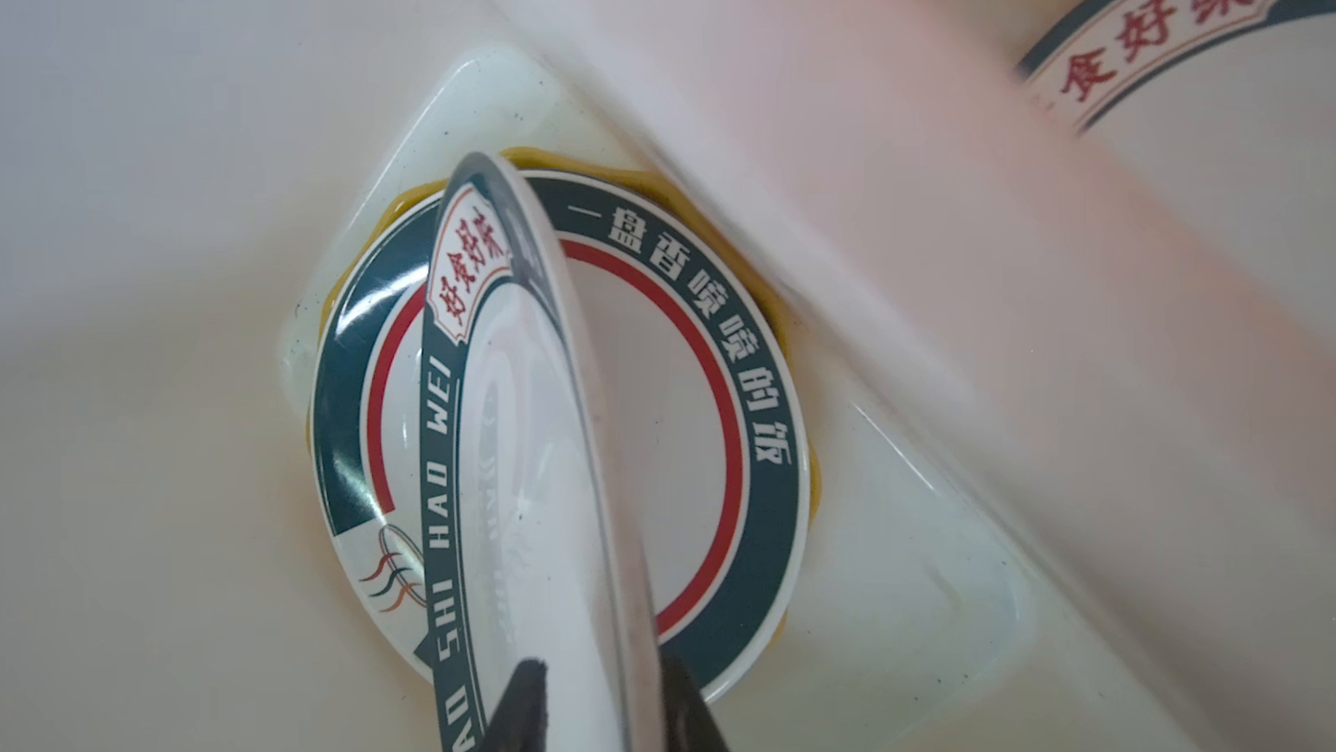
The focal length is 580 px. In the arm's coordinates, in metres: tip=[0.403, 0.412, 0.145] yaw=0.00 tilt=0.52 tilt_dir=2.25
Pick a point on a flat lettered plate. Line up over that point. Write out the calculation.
Flat lettered plate: at (746, 364)
Where the gripper would land: (611, 665)
Offset right in the picture ≈ 0.015 m
Offset up in the picture ≈ 0.046 m
Picture right, in the arm's axes = (cos(yaw), sin(yaw)) = (cos(0.00), sin(0.00)) = (1.000, 0.000)
Picture up, in the arm's axes = (-sin(yaw), cos(yaw)) = (0.000, 1.000)
Move = offset right · picture right + offset up · picture up = 0.015 · (1.000, 0.000) + 0.046 · (0.000, 1.000) = (0.015, 0.046) m
New position = tip + move = (0.403, 0.412) + (0.015, 0.046) = (0.418, 0.458) m
Length of the move = √(0.015² + 0.046²) = 0.048 m
Lined up before moving (within 0.02 m)? 0.048 ≥ 0.02, so no
